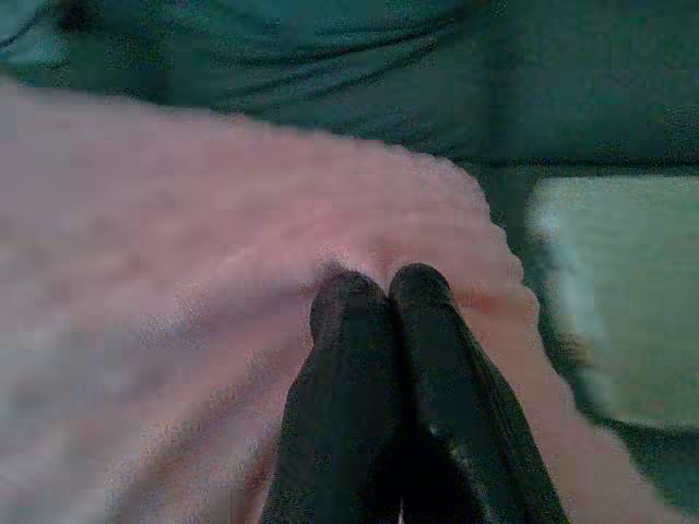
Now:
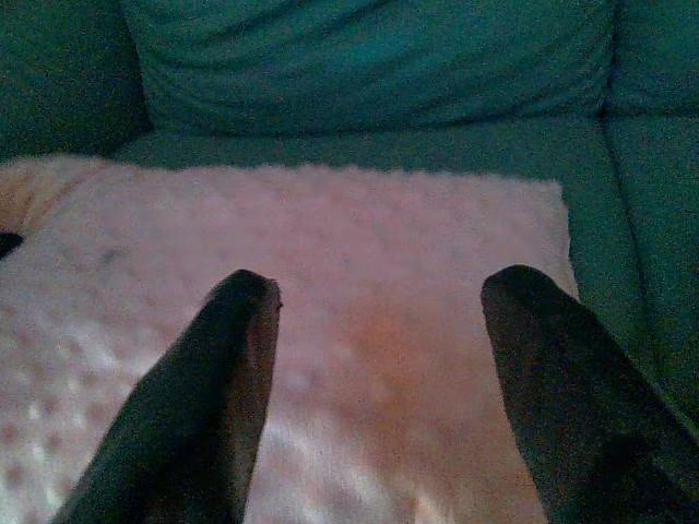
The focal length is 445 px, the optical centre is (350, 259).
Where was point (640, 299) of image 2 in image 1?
hidden
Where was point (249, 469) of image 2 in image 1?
on the gripper
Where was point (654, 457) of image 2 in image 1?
on the gripper
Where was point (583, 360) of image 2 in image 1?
on the gripper
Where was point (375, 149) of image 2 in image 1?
hidden
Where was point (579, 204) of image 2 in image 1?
hidden
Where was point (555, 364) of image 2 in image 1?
on the gripper
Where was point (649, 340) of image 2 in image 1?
hidden
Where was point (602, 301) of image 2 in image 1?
hidden
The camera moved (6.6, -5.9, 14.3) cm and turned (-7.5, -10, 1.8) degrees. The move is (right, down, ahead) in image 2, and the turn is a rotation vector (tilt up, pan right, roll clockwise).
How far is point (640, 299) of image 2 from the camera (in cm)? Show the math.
Same point in image 1: hidden, so can't triangulate
Estimated depth ≈ 25.7 cm
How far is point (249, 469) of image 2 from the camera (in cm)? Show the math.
Same point in image 1: it moves with the camera, so can't triangulate
Estimated depth ≈ 7.3 cm
